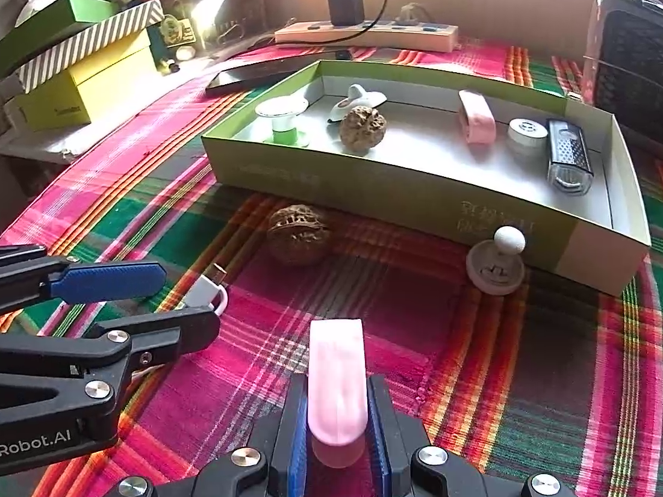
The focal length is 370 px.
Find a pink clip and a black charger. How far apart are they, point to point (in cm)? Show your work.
Pink clip: at (336, 382), depth ~ 11.0 cm
Black charger: at (345, 3), depth ~ 39.2 cm
Offset across the image ~ 42.0 cm
Depth offset = 39.2 - 11.0 = 28.2 cm
Distance = sqrt(offset across the image**2 + depth offset**2) = sqrt(42.0**2 + 28.2**2) = 50.6 cm
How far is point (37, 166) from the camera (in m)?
0.698
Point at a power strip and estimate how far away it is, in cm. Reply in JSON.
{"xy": [367, 35], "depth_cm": 40.2}
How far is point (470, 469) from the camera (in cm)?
7.3
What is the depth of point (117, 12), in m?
0.386
